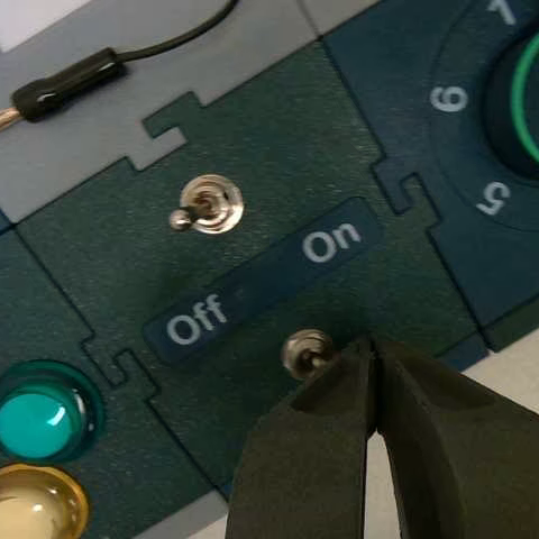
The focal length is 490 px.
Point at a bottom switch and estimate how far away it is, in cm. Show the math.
Pixel: (307, 352)
Edges: (284, 365), (330, 337)
Apparent size = √((330 - 284)² + (365 - 337)²) = 54 px
Real size ≈ 1.6 cm
Distance = focal length · real size / apparent size = 490 · 1.6 / 54 = 14.5 cm
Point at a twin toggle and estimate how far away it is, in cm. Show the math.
Pixel: (204, 204)
Edges: (180, 200), (243, 208)
Apparent size = √((243 - 180)² + (208 - 200)²) = 64 px
Real size ≈ 1.7 cm
Distance = focal length · real size / apparent size = 490 · 1.7 / 64 = 13.0 cm
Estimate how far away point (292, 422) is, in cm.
8.3
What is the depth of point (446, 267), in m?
0.145
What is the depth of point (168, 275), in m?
0.137
